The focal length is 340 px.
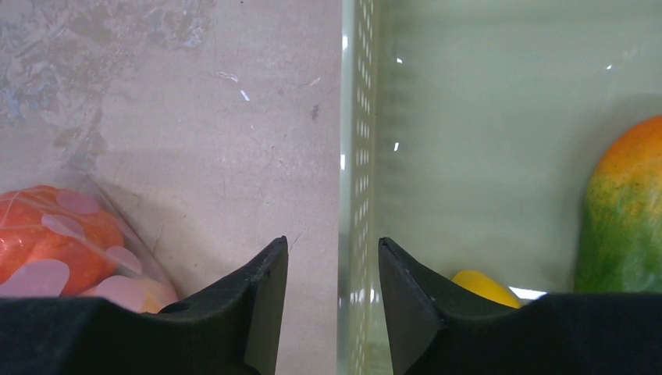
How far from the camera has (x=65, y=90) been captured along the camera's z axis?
26.3 cm

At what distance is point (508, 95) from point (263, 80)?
163 mm

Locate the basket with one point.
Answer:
(354, 156)

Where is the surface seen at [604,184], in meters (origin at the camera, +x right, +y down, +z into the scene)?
(0.144, -0.004, 0.181)

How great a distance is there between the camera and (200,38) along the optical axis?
9.55 inches

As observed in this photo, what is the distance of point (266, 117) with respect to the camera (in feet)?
0.789

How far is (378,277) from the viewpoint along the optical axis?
23.9cm

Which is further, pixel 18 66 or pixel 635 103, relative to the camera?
pixel 18 66

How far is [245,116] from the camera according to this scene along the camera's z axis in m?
0.243

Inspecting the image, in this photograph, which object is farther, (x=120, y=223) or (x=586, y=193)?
(x=120, y=223)

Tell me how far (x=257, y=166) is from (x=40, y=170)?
0.616 ft

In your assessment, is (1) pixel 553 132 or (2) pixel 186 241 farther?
(2) pixel 186 241

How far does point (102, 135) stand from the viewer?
0.859ft

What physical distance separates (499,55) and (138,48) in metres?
0.255

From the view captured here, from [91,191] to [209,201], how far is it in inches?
4.01

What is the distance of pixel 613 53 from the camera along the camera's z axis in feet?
0.663

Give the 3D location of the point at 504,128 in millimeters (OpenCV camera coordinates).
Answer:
(107, -41, 215)

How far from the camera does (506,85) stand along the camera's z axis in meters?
0.213
